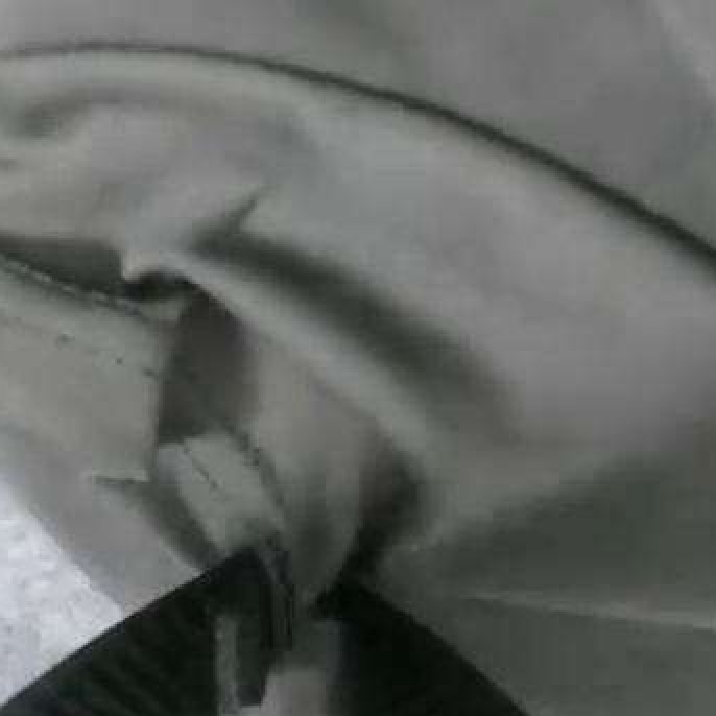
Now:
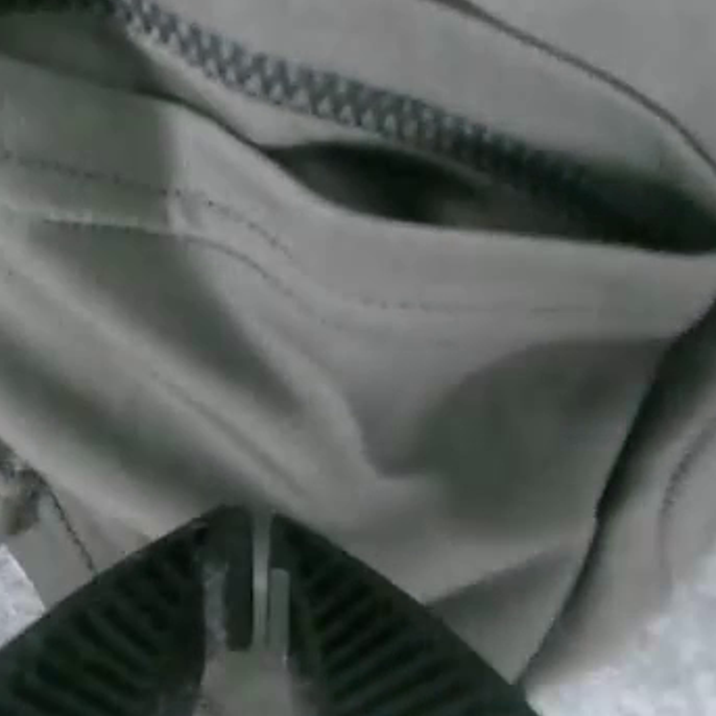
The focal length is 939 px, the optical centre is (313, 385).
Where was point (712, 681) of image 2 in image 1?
out of view
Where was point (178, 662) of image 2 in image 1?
on the gripper
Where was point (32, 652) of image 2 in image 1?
on the gripper
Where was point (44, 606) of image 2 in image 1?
out of view
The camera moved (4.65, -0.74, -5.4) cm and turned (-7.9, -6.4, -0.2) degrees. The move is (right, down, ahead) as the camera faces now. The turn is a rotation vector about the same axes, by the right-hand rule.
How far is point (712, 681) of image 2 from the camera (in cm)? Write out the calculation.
Match in image 1: out of view, so can't triangulate
Depth by eye ~ 17.4 cm
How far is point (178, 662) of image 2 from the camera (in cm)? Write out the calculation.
Match in image 1: it moves with the camera, so can't triangulate
Depth by eye ~ 10.6 cm
